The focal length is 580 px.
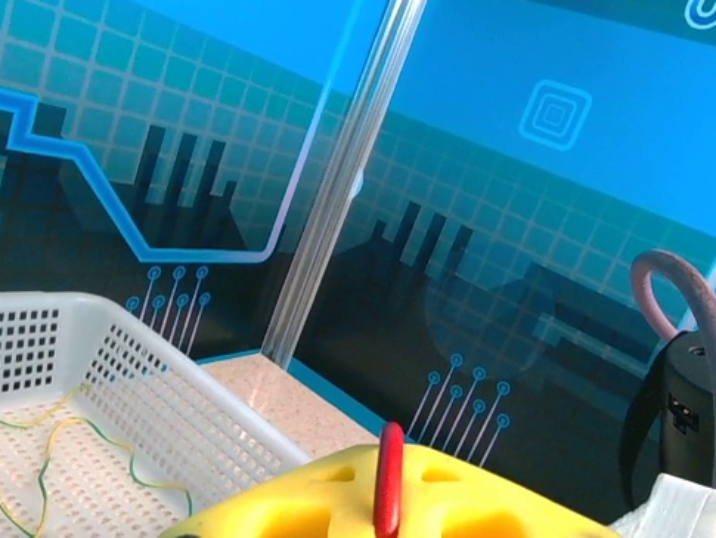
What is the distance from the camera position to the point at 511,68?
0.733m

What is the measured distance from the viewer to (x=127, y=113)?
575 millimetres

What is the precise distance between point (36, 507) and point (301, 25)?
0.572 metres

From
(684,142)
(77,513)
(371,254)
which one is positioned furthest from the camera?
(371,254)

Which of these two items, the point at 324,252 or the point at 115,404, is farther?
the point at 324,252

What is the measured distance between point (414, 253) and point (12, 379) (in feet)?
1.642

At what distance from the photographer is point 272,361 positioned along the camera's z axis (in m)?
0.916

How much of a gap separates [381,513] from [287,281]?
2.739ft

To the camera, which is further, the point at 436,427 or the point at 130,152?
the point at 436,427

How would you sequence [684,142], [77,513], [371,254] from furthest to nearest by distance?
[371,254] → [684,142] → [77,513]

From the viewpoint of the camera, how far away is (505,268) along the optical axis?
0.743 meters

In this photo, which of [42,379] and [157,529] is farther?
[42,379]

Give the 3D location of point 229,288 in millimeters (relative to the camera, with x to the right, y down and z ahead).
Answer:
(-177, 27, 805)

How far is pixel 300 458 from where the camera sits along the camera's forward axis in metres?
0.479

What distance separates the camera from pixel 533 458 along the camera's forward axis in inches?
28.55

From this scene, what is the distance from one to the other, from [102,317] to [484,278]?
1.516ft

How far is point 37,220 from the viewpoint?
1.805ft

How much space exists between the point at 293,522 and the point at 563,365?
0.690 m

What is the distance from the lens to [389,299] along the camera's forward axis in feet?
2.752

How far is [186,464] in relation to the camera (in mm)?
526

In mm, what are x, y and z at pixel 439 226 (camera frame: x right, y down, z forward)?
(113, -58, 793)

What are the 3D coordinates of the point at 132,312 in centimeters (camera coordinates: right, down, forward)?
(-26.6, 5.1, 68.8)
